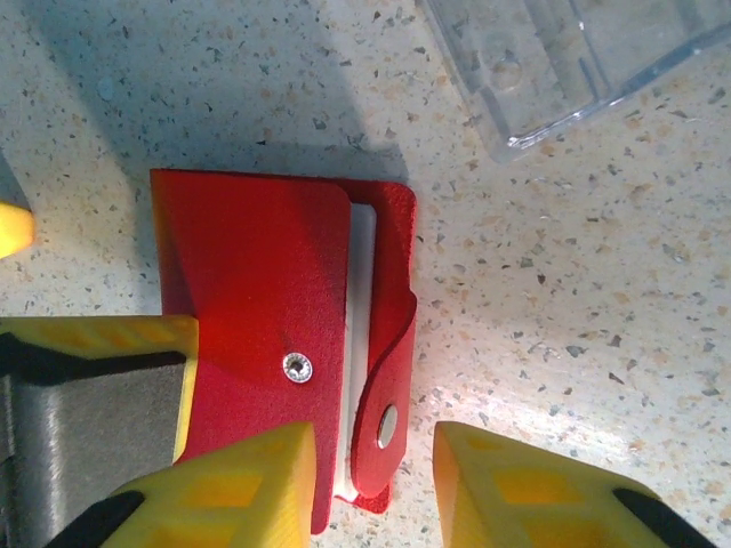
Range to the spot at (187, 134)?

~144 mm

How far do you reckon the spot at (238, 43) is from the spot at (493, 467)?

~130 mm

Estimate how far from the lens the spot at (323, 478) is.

~133 mm

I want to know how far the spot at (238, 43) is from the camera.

~131 mm

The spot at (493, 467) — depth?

~70 mm

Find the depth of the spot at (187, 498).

~66 mm

